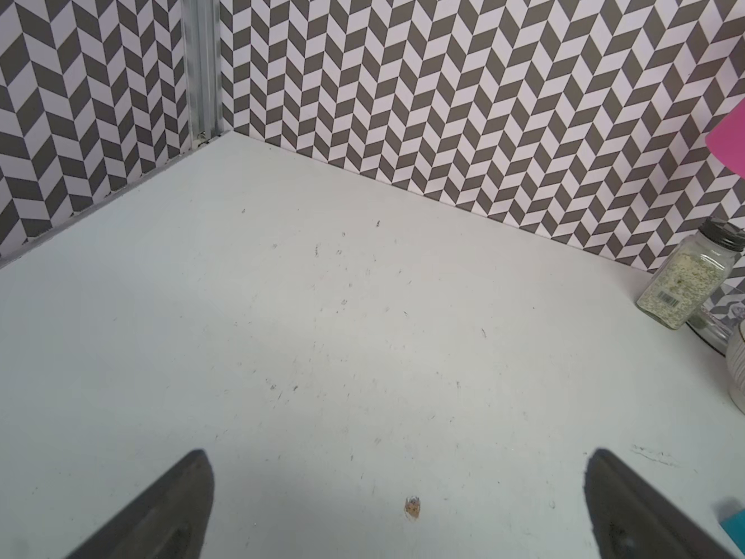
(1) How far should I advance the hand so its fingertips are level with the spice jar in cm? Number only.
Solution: 28.1
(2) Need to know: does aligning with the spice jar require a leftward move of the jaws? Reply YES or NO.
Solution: NO.
